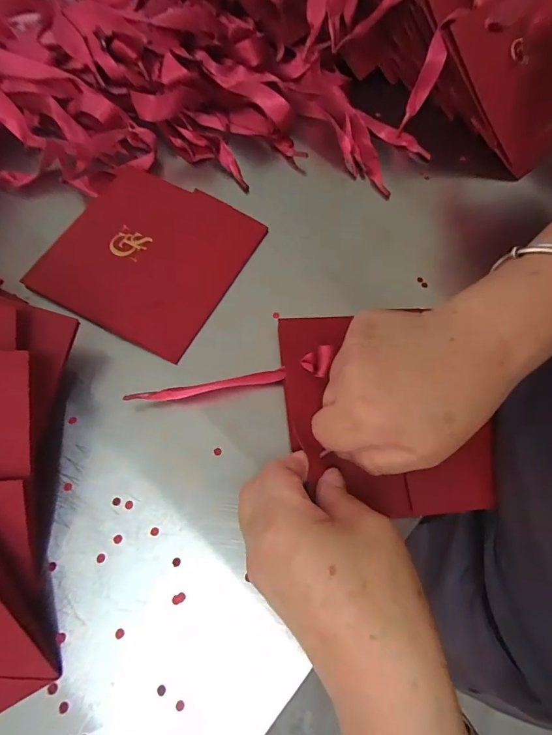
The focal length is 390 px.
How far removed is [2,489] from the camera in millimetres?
209

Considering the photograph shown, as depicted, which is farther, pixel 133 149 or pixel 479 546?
pixel 133 149

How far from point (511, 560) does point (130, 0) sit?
584mm

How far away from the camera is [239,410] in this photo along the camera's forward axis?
28.4 centimetres

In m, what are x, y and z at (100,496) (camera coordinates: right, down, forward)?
(-0.111, 0.081, 0.244)

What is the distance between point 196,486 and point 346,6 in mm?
439

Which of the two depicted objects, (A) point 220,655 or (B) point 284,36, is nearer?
(A) point 220,655

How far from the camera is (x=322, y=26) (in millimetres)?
372

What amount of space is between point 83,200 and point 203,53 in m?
0.187

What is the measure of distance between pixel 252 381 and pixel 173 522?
0.337 ft

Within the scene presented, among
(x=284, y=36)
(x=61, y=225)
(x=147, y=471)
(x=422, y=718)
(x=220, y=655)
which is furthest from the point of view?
(x=284, y=36)

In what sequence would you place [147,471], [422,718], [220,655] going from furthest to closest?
1. [147,471]
2. [220,655]
3. [422,718]

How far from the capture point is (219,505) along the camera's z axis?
0.249 meters

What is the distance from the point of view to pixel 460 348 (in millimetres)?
194

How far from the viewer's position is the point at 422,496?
240mm

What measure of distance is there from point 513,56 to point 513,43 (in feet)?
0.035

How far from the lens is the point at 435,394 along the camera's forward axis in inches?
7.42

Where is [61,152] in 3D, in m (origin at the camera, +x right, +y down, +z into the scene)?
(-0.187, -0.187, 0.337)

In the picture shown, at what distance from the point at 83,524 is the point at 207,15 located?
17.52 inches

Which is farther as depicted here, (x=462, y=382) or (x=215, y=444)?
(x=215, y=444)

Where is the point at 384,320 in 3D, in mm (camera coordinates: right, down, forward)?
(60, -26, 214)

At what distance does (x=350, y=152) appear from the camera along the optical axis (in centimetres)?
35.1

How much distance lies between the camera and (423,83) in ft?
1.130
